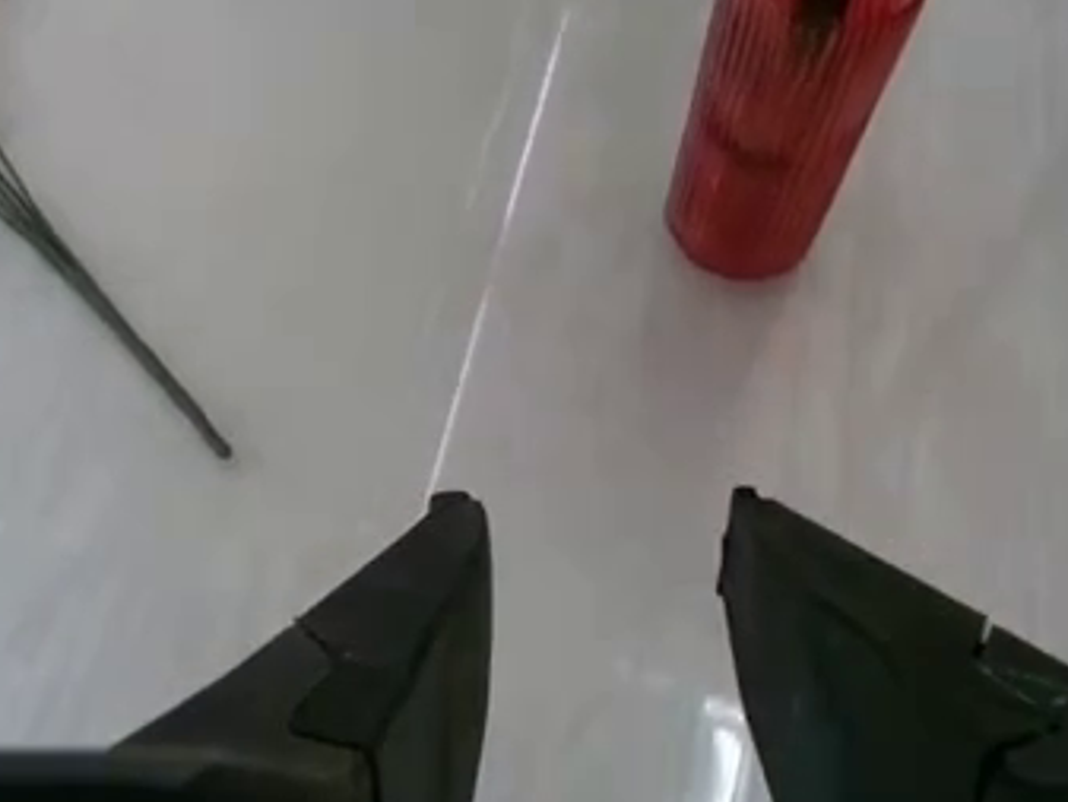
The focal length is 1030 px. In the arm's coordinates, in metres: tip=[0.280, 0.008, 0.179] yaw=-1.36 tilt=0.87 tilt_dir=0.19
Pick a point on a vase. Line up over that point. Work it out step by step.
Vase: pixel (797, 68)
Where the gripper would land: (544, 782)
Gap right in the image ≈ 0.062 m
Gap up in the image ≈ 0.157 m
Image right, in the arm's axes = (cos(yaw), sin(yaw)) = (cos(-1.36), sin(-1.36)) = (0.209, -0.978)
Image up, in the arm's axes = (-sin(yaw), cos(yaw)) = (0.978, 0.209)
Move = gap right × image right + gap up × image up = 0.062 × (0.209, -0.978) + 0.157 × (0.978, 0.209) = (0.167, -0.028) m
Target = tip + move = (0.280, 0.008) + (0.167, -0.028) = (0.447, -0.020) m
Distance to move = √(0.167² + (-0.028)²) = 0.169 m
Lined up before moving (within 0.02 m)? 0.169 ≥ 0.02, so no
